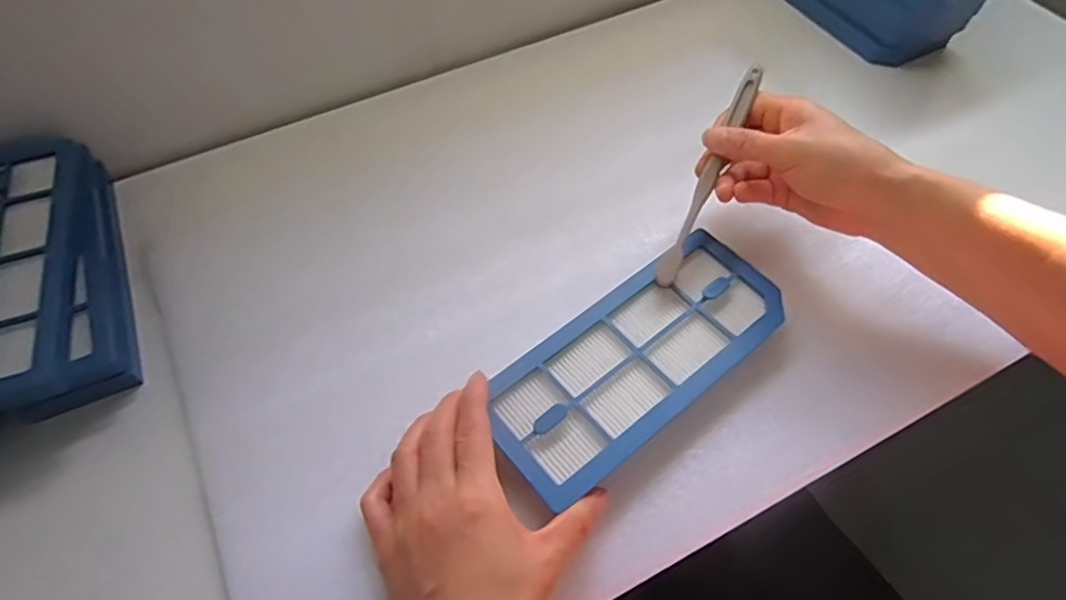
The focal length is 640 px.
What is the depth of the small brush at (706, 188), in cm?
43.1
